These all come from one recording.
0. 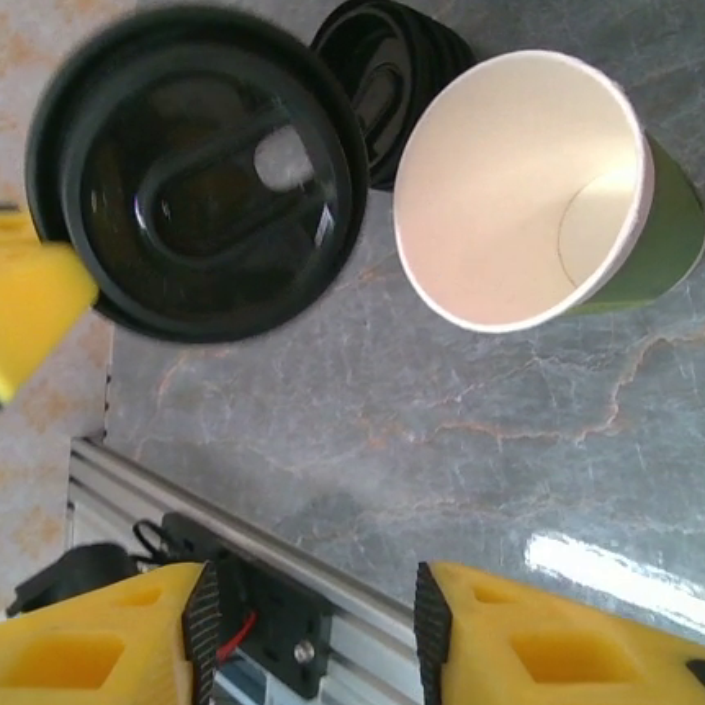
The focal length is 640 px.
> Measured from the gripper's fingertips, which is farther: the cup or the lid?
cup
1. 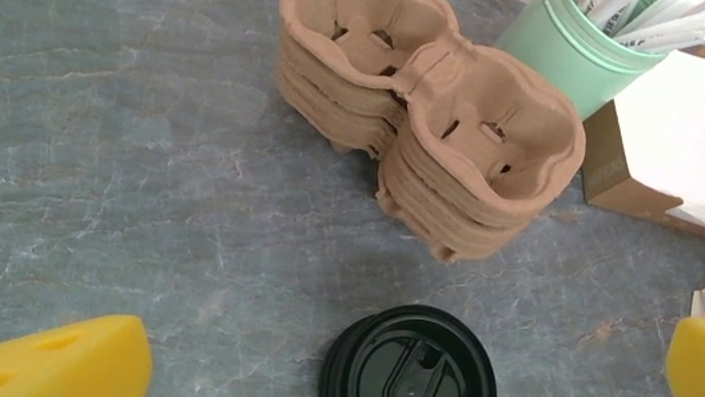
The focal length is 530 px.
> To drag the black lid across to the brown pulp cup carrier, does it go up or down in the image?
up
